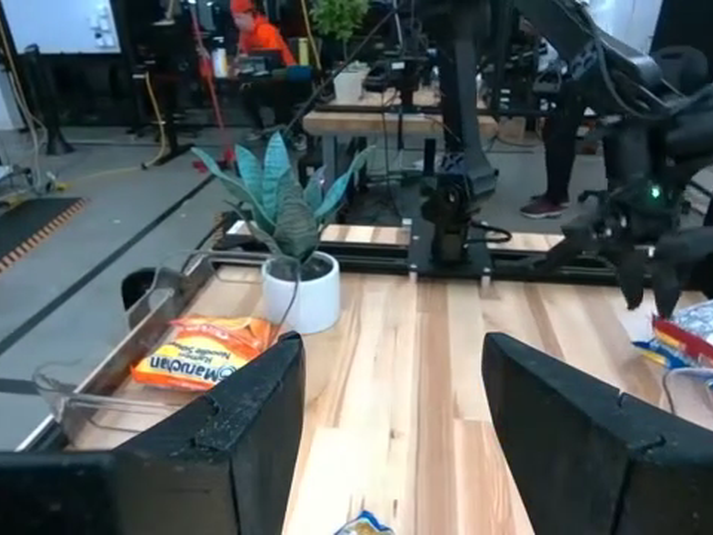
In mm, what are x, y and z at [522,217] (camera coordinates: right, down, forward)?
(1121, -337, 3276)

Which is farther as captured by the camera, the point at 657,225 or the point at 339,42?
the point at 339,42

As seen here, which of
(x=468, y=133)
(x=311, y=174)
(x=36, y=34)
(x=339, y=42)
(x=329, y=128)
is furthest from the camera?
(x=36, y=34)

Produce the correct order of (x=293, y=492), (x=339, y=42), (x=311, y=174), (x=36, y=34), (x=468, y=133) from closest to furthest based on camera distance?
(x=293, y=492)
(x=468, y=133)
(x=339, y=42)
(x=311, y=174)
(x=36, y=34)

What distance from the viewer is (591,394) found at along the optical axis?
74 millimetres

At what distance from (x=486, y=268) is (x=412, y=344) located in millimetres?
208

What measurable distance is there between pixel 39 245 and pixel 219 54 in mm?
2265

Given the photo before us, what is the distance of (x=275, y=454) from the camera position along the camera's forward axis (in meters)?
0.077

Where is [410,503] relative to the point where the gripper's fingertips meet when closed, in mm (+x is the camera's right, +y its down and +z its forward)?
(36, 174, 284)

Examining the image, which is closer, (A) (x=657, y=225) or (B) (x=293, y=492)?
(B) (x=293, y=492)

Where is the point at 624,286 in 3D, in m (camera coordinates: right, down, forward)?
(0.313, 0.022, 0.563)

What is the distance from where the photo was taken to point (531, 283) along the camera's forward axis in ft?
2.413

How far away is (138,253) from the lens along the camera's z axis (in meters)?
2.614

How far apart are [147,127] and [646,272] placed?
4978mm

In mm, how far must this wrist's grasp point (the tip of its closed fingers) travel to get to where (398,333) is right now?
511

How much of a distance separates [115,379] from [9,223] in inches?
124.55

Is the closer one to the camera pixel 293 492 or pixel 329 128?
pixel 293 492

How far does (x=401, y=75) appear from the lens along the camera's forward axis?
2031mm

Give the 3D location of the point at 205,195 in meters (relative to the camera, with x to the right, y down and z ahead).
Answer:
(-1.109, -0.528, 3.514)

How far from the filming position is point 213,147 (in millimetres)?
4459

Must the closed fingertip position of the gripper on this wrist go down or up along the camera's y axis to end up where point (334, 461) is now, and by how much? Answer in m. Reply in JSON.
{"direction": "down", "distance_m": 0.155}

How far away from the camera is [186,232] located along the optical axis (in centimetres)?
287.5

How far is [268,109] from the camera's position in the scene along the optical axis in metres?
4.265

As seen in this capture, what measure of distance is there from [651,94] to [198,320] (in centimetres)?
55.0

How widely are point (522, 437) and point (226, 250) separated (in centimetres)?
75.4

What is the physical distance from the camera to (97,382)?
1.626 feet

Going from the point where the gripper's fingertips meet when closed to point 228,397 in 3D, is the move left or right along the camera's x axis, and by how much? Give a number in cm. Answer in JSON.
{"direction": "left", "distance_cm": 2.8}
